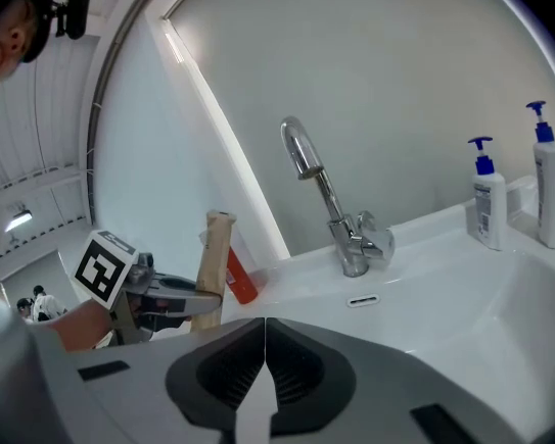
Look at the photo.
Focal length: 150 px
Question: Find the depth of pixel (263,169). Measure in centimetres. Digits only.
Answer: 50.4

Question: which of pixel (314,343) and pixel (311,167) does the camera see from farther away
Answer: pixel (311,167)

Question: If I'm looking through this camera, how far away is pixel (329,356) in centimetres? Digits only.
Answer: 5.1

